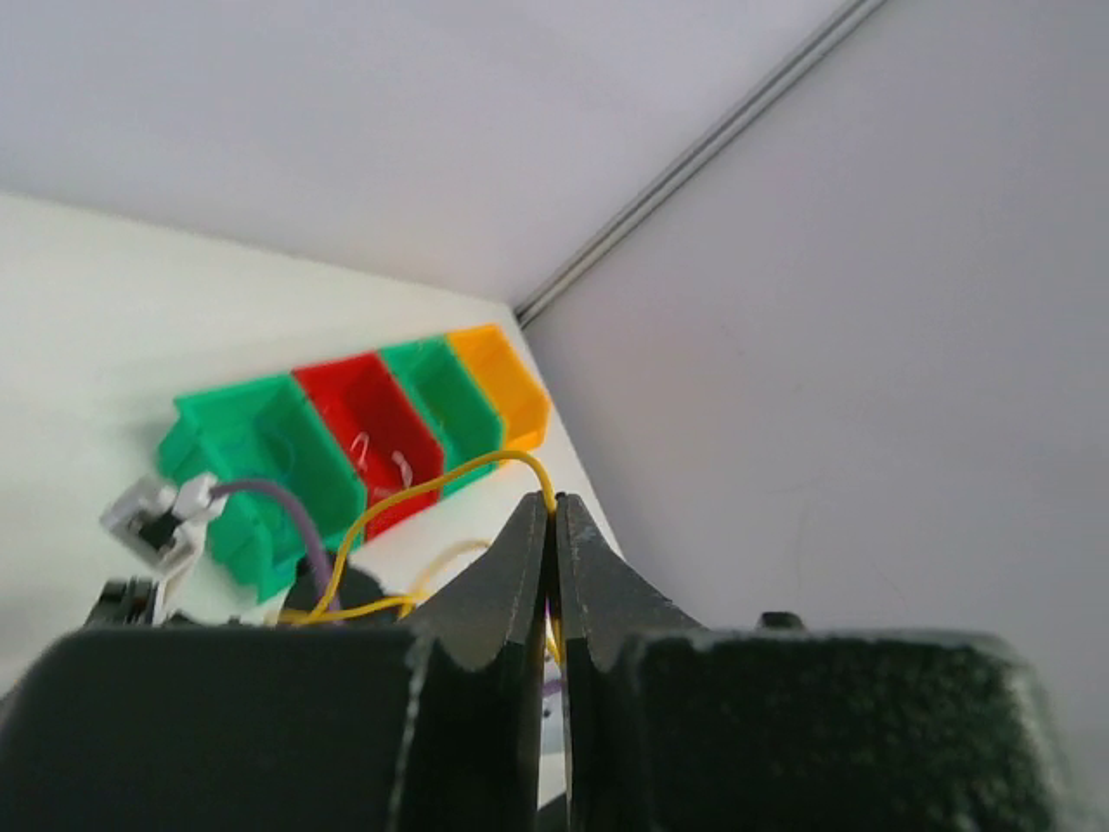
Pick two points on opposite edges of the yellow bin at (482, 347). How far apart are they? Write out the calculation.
Actual span ≈ 18.4 cm
Opposite edges: (475, 327), (538, 444)
Apparent span = √((538 - 475)² + (444 - 327)²) = 133 px
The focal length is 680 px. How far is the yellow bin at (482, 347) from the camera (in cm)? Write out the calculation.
Depth = focal length × actual span / apparent span = 680 × 18.4 / 133 = 94.1 cm
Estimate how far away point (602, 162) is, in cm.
94.1
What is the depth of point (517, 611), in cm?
8.2
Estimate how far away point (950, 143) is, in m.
0.800
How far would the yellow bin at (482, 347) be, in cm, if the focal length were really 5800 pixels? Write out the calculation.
Depth = focal length × actual span / apparent span = 5800 × 18.4 / 133 = 802.4 cm
